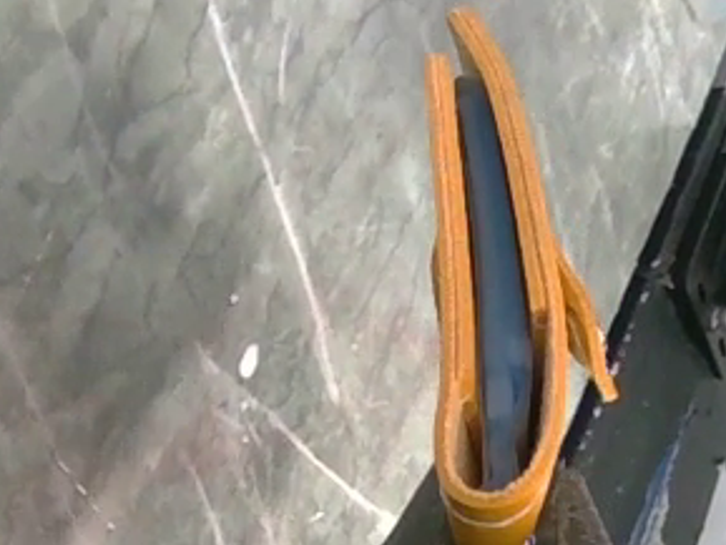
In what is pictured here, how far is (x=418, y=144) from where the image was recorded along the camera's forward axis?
31.5cm

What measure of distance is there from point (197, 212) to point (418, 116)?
8.7 cm

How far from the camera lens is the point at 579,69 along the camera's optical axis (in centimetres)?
38.9

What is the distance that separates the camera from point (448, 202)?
0.408 feet

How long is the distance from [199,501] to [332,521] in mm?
46

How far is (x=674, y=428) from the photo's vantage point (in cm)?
44.6

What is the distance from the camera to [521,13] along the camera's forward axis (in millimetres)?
359

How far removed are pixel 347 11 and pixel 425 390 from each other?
0.106 metres

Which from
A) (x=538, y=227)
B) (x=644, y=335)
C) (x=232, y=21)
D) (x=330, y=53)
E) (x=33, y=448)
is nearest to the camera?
(x=538, y=227)

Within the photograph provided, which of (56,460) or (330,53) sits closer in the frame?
(56,460)

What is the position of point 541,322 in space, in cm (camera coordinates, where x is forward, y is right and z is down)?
(11.2, 1.9, 0.5)

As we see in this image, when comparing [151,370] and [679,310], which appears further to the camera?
[679,310]

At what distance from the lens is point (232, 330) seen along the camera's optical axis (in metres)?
0.260

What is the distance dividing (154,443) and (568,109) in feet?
0.676

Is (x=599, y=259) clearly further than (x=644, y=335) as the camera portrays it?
No

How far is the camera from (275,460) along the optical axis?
0.269 meters

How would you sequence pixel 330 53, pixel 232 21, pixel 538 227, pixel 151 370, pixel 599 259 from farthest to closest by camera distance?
pixel 599 259, pixel 330 53, pixel 232 21, pixel 151 370, pixel 538 227

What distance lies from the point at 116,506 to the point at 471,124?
13.7 cm

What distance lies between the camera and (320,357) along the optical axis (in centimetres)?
28.2

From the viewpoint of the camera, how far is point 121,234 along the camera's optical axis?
0.237 meters

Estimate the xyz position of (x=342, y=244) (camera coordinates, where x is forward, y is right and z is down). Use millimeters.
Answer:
(290, -4, -7)

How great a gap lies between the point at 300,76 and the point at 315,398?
80 mm

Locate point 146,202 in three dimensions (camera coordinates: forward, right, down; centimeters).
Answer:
(24.2, -4.4, -1.4)
